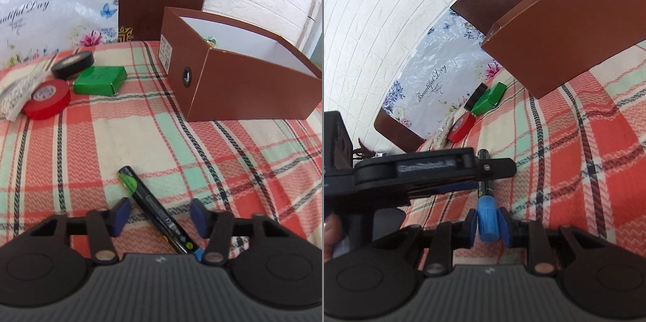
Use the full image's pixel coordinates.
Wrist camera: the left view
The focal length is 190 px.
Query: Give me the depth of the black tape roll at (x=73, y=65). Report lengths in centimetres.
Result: 22.2 cm.
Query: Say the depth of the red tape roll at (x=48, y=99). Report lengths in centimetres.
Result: 18.8 cm.
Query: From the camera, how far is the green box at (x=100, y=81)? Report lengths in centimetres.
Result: 21.4 cm.
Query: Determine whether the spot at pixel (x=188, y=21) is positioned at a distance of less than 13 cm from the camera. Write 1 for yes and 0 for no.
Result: 0
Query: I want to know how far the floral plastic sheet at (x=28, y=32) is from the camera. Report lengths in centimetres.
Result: 24.0 cm.
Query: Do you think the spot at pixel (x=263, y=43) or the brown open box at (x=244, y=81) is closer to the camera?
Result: The brown open box at (x=244, y=81).
